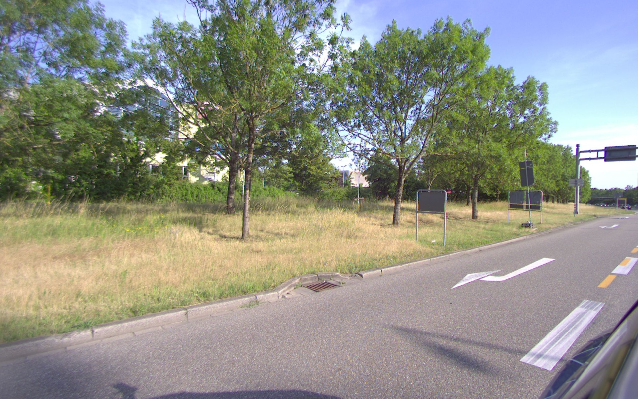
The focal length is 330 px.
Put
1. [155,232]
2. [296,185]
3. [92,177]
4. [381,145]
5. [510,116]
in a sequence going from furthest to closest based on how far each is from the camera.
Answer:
[296,185] > [92,177] > [510,116] > [381,145] > [155,232]

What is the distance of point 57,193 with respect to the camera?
2330cm

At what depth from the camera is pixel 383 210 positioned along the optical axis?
24.5m

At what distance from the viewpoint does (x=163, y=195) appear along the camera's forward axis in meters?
28.2

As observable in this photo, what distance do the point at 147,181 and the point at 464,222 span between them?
77.3ft

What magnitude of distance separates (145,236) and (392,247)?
663cm

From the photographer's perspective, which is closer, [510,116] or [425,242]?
[425,242]

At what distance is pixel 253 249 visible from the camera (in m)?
8.42

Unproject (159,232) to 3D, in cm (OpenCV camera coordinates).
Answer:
(-435, 101, 928)

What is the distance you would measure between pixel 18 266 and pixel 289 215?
36.0 feet

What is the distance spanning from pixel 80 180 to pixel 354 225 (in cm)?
2126

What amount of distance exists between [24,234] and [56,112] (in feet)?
14.3

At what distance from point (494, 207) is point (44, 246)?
107 ft

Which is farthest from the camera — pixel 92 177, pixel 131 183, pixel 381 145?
pixel 131 183

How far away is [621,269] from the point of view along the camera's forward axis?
23.6 ft

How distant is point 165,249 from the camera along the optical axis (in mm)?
8059

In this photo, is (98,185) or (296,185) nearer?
(98,185)

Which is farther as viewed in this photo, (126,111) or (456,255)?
(126,111)

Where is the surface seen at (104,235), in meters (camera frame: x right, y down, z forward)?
(-5.96, 1.08, 9.34)

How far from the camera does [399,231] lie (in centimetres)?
1326

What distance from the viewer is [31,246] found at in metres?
7.64

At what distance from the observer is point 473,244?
10.3m

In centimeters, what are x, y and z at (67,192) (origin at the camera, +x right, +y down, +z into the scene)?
(-1771, -24, 2364)
